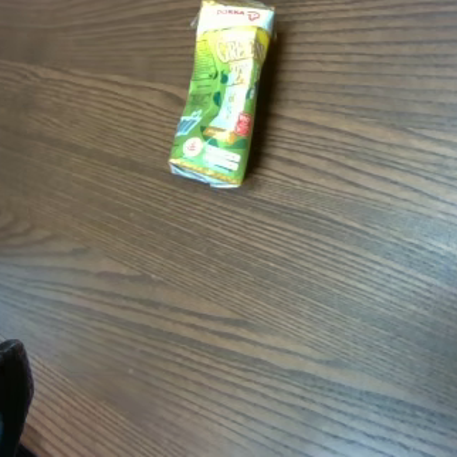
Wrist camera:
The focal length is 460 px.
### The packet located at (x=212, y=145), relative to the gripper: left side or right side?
Left

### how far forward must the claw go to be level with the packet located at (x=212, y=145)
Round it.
24 cm

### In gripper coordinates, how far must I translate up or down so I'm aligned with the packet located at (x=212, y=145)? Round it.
Down: 3 cm

